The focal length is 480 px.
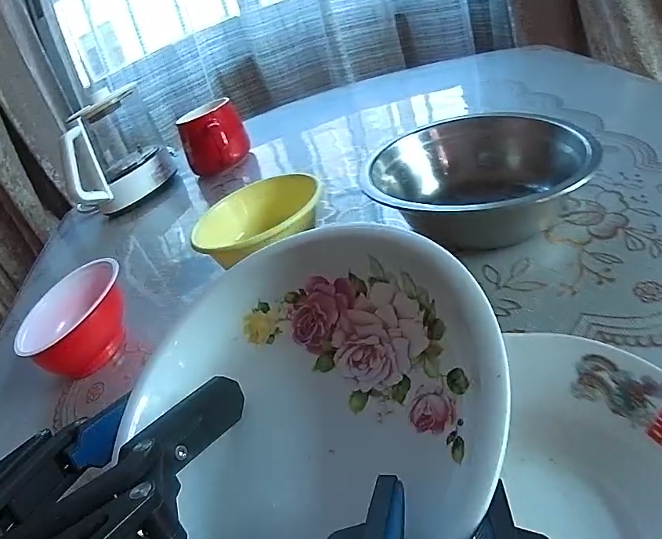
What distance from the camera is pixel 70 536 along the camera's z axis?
0.336 ft

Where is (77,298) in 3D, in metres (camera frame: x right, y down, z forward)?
(-0.241, 0.016, 0.410)

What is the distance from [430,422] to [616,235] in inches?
9.57

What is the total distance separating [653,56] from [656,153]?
625 millimetres

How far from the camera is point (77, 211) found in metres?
0.811

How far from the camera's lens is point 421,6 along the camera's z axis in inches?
40.49

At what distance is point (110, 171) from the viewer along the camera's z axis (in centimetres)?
66.9

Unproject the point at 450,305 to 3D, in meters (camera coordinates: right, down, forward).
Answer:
(0.034, 0.010, 0.134)

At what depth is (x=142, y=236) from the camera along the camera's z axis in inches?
22.16

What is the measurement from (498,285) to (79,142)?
585mm

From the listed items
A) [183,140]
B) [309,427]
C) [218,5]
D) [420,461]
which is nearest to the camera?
[420,461]

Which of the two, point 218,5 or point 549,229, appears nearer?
point 549,229

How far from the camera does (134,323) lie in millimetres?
402

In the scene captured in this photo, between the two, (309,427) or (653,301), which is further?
(653,301)

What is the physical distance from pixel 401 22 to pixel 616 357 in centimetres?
108.8

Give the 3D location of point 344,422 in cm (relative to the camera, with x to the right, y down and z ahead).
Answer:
(0.4, 5.1, 15.7)

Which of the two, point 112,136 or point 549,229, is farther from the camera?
point 112,136

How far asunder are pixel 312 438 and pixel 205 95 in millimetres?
1067

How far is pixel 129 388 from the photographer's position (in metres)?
0.331

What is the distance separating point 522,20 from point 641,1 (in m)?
0.274

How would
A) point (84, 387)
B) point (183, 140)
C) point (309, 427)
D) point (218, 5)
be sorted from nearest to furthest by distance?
1. point (309, 427)
2. point (84, 387)
3. point (183, 140)
4. point (218, 5)

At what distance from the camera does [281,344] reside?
18.6cm

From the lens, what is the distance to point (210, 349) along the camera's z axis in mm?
192
